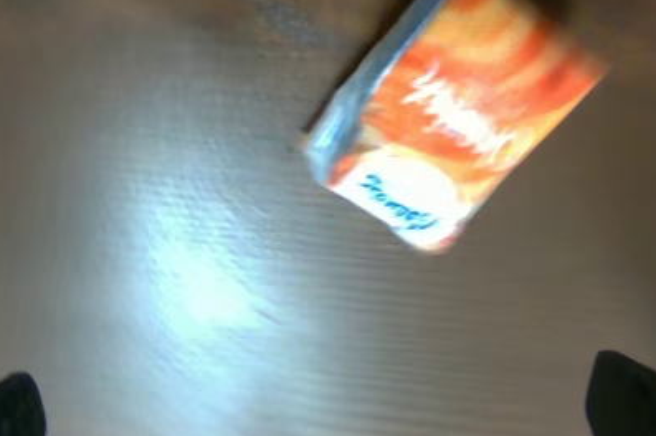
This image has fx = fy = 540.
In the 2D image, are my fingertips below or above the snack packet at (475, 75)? below
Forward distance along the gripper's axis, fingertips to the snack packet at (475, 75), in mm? 77 mm
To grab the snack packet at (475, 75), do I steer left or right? right
